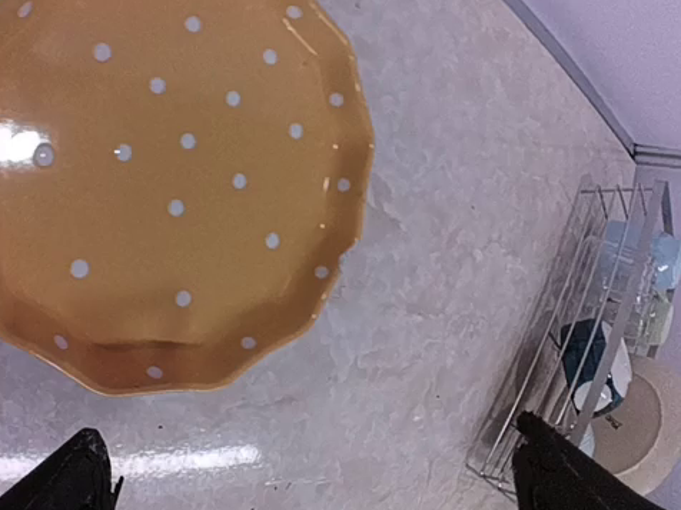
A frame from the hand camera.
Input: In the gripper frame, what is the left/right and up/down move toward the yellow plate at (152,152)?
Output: Left by 0.062 metres, then up by 0.021 metres.
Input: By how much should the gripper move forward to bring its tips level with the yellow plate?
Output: Roughly 0.124 metres.
